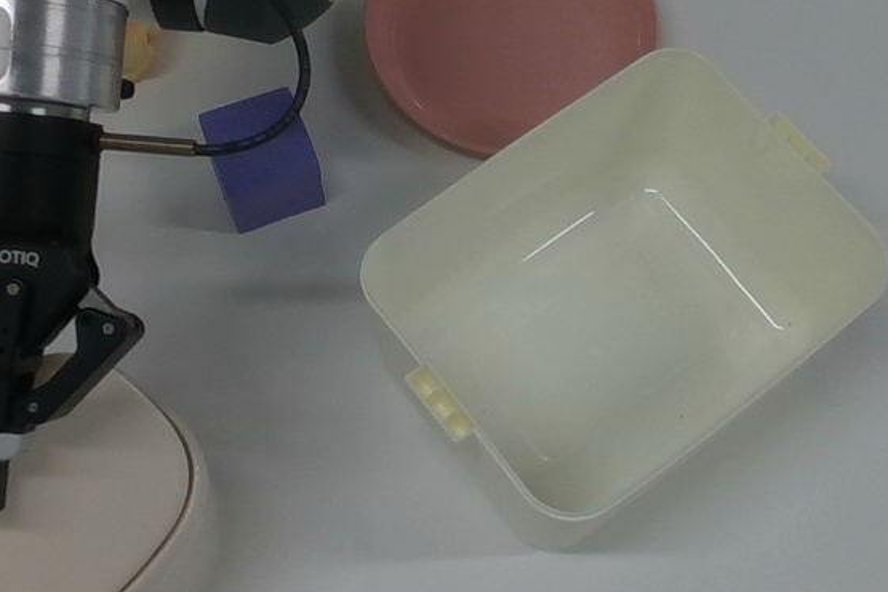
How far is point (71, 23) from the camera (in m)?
0.602
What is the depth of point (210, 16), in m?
0.707
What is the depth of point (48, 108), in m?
0.612
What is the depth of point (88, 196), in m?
0.627
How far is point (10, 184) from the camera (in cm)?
59.7
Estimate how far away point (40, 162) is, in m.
0.603
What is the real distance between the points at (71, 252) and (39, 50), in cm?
8.8
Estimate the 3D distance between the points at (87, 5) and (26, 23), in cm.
2.8
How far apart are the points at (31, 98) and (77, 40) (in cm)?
3.2
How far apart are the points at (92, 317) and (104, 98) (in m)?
0.096
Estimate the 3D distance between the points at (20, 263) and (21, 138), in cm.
5.8
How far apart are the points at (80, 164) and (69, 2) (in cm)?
6.9
